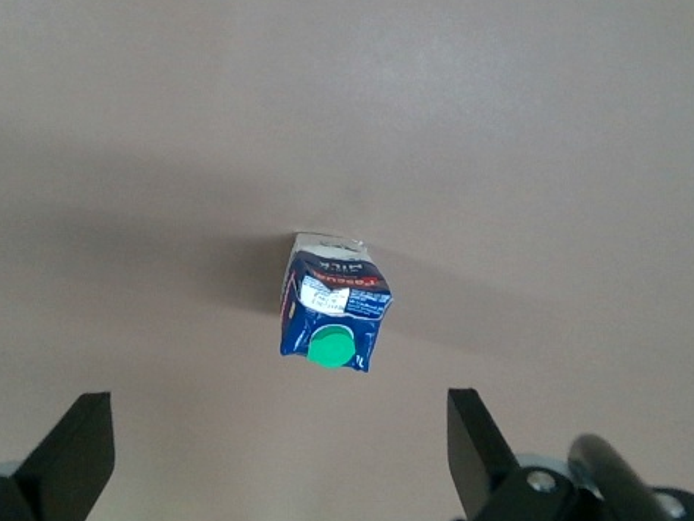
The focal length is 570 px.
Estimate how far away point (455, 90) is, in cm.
58.5
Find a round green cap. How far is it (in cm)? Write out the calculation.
Position in the image: (332, 348)
Edges: (308, 346), (354, 346)
Size in the image = 354 - 308 = 46 px
Real size ≈ 3.3 cm
Depth = focal length * real size / size in the image = 570 * 3.3 / 46 = 40.9 cm
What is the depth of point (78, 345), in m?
0.627
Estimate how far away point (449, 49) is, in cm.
57.9
